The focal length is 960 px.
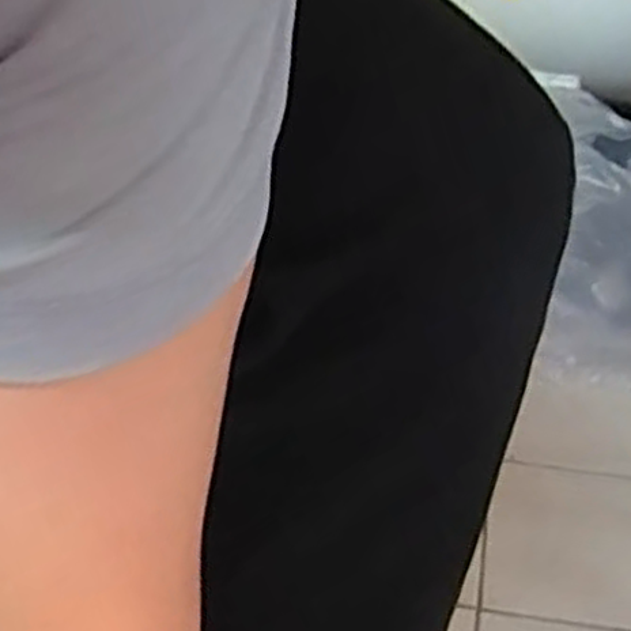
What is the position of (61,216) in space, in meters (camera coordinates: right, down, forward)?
(-0.049, -0.018, 0.195)

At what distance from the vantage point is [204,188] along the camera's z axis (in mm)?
213

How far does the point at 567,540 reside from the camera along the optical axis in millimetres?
787

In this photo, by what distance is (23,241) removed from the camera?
19.4 centimetres

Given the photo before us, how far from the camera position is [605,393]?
94.7 centimetres

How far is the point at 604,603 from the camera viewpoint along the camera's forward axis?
730 mm

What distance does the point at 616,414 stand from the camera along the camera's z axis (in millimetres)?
929

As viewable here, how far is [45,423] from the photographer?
219mm

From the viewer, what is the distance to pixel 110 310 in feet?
0.678

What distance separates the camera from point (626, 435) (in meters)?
0.905
